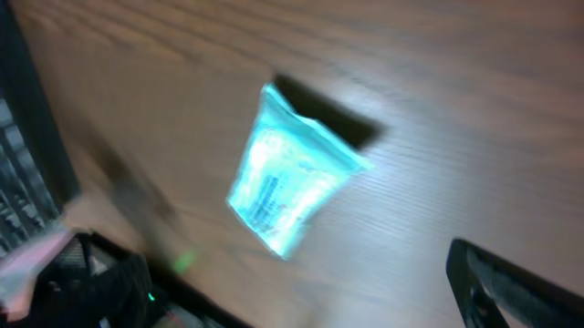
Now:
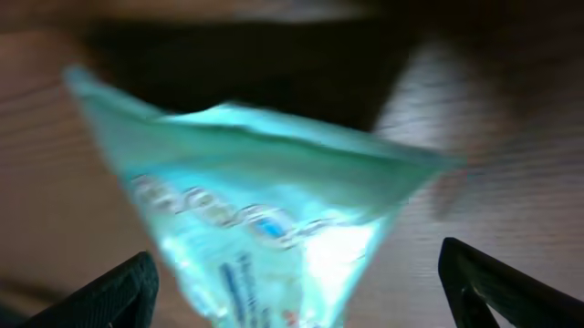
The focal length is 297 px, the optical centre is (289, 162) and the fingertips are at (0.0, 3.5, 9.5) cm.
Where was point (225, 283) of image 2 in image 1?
[262, 186]
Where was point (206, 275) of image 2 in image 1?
[257, 180]
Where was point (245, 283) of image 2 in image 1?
[271, 187]
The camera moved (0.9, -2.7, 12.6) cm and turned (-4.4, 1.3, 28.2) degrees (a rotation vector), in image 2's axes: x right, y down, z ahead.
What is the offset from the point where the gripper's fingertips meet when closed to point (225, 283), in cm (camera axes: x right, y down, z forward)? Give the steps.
Same point in image 1: (262, 186)
Lens distortion: small
Without the rotation = (262, 186) rotated by (4.4, -1.3, -28.2) degrees = (265, 176)
Parallax in y = 176 - 283 = -107 px
Pixels from centre = 176 - 162 = 14 px
Depth = (focal length * move down - pixels from centre * move ahead) / parallax = (297 * (-2.7) - 14 * 12.6) / (-107) = (-801.9 - 176.4) / (-107) = -978.3 / (-107) = 9.1 cm
Right of the camera = (x - centre x) * depth / focal length = (225 - 289) * 9.1 / 297 = -2.0 cm
Down from the camera = (y - centre y) * depth / focal length = (283 - 162) * 9.1 / 297 = 3.7 cm
From the fingertips = (right, down, depth) - fingertips = (-2.0, 3.7, 9.1) - (0.0, 3.5, 9.5) = (-2.0, 0.2, -0.4) cm
Between the fingers? yes
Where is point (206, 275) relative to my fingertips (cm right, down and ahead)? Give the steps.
Same point in image 1: (257, 180)
Lens distortion: small
Without the rotation = (257, 180) rotated by (4.4, -1.3, -28.2) degrees = (257, 173)
Parallax in y = 173 - 275 = -102 px
Pixels from centre = 173 - 162 = 11 px
Depth = (focal length * move down - pixels from centre * move ahead) / parallax = (297 * (-2.7) - 11 * 12.6) / (-102) = (-801.9 - 138.6) / (-102) = -940.5 / (-102) = 9.2 cm
Right of the camera = (x - centre x) * depth / focal length = (206 - 289) * 9.2 / 297 = -2.6 cm
Down from the camera = (y - centre y) * depth / focal length = (275 - 162) * 9.2 / 297 = 3.5 cm
From the fingertips = (right, down, depth) - fingertips = (-2.6, 3.5, 9.2) - (0.0, 3.5, 9.5) = (-2.6, 0.0, -0.3) cm
Between the fingers? maybe
